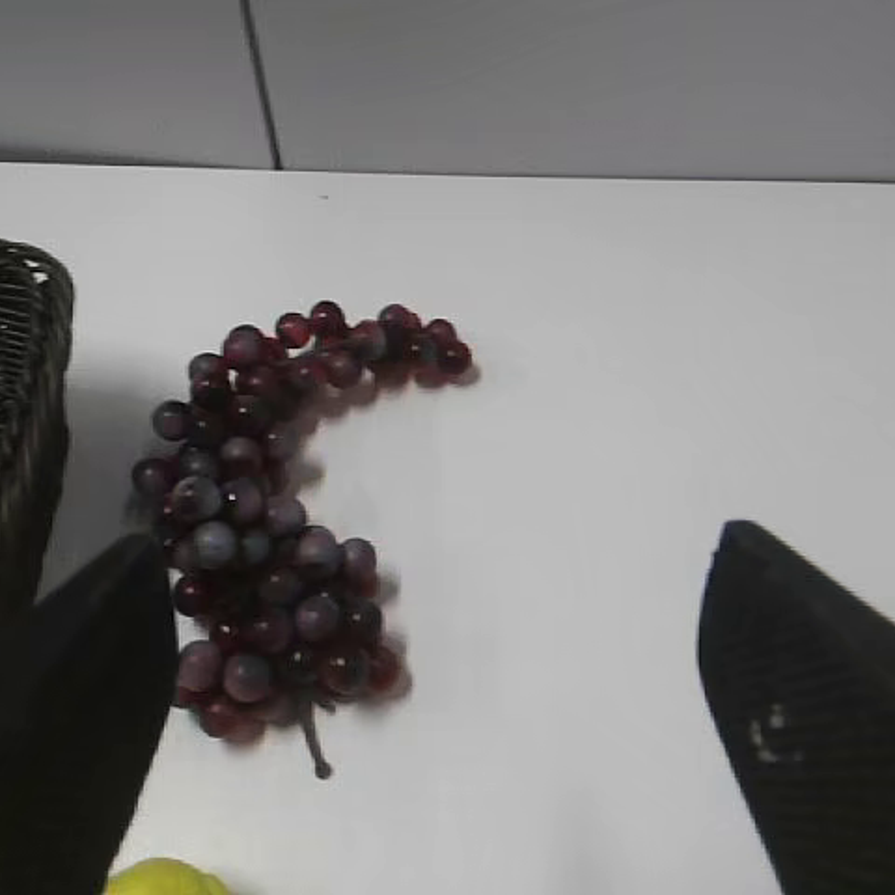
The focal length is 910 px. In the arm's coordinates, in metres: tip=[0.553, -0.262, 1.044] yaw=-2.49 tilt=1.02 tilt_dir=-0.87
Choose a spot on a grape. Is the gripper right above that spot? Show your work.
Grape: at (269, 521)
Where the gripper would land: (489, 875)
Gap right in the image ≈ -0.080 m
Gap up in the image ≈ 0.120 m
Image right, in the arm's axes = (cos(yaw), sin(yaw)) = (cos(-2.49), sin(-2.49)) = (-0.795, -0.606)
Image up, in the arm's axes = (-sin(yaw), cos(yaw)) = (0.606, -0.795)
Move = gap right × image right + gap up × image up = -0.080 × (-0.795, -0.606) + 0.120 × (0.606, -0.795) = (0.136, -0.047) m
New position = tip + move = (0.553, -0.262) + (0.136, -0.047) = (0.689, -0.309) m
Length of the move = √(0.136² + (-0.047)²) = 0.144 m
Lined up (within 0.02 m)? 0.144 ≥ 0.02, so no
